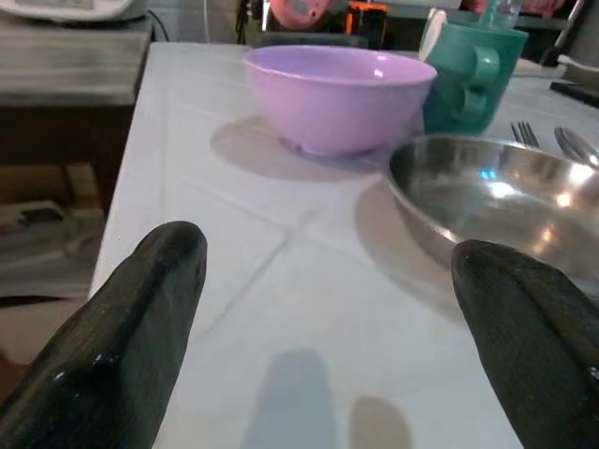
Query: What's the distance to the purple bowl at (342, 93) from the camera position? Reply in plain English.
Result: I'd estimate 0.230m.
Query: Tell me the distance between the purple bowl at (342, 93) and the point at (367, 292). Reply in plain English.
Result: I get 0.126m.
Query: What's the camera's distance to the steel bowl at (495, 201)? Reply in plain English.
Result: I'd estimate 0.234m.
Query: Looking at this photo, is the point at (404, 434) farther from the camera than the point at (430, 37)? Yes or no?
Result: No
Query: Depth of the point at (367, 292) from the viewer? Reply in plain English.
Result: 0.169m.
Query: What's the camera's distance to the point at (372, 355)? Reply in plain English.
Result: 0.140m.
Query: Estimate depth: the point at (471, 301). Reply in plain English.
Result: Maybe 0.090m.
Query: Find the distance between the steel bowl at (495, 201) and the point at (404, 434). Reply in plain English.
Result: About 0.167m.
